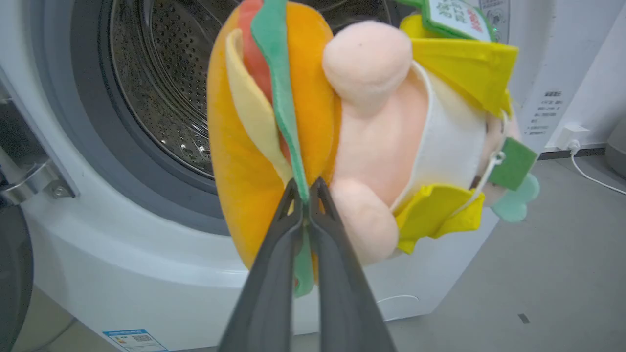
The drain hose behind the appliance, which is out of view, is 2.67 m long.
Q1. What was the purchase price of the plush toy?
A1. The photo cannot show that.

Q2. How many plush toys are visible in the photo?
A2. There is one plush toy.

Q3. What's the camera depth reading for the blue sticker near (134, 340)?
A3. 15.2 in

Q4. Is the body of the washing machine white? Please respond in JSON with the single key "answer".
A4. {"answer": "yes"}

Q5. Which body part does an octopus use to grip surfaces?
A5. An octopus grips surfaces with the suckers on its arms.

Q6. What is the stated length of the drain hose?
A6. 2.67 m

